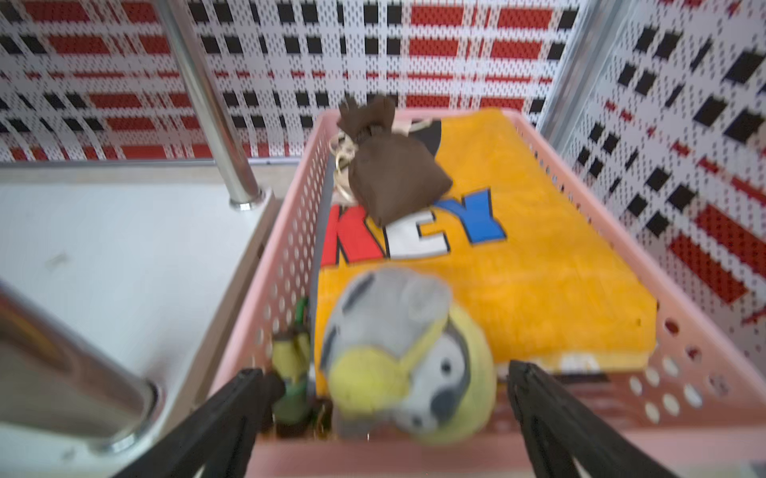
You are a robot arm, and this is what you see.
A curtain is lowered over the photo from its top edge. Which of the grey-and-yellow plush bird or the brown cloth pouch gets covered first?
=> the brown cloth pouch
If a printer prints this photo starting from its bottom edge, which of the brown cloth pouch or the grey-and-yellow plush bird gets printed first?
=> the grey-and-yellow plush bird
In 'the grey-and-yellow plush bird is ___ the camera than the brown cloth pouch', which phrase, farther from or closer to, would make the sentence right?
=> closer to
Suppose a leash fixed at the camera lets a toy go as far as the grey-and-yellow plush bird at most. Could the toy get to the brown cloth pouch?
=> no
